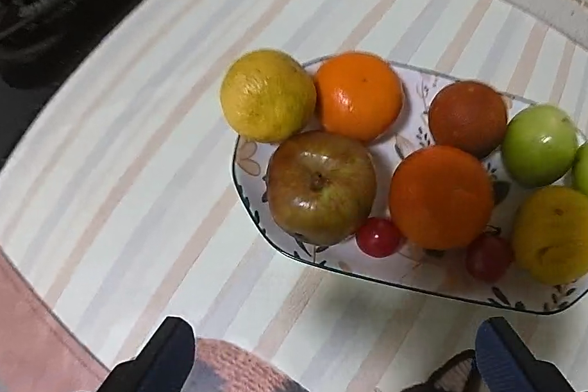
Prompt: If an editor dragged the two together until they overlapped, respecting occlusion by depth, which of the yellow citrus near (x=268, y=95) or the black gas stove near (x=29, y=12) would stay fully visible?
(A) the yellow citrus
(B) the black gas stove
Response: (A) the yellow citrus

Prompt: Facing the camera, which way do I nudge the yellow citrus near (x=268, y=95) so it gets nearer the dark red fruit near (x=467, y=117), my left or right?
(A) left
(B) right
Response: (A) left

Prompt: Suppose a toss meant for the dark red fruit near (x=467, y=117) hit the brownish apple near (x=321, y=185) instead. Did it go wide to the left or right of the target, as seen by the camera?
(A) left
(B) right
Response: (A) left

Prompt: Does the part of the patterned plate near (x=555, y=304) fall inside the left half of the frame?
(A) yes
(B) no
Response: (B) no

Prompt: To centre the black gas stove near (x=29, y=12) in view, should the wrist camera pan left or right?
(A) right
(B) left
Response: (B) left

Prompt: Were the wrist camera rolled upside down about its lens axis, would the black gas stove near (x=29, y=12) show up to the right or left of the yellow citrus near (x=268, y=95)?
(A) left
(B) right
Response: (B) right

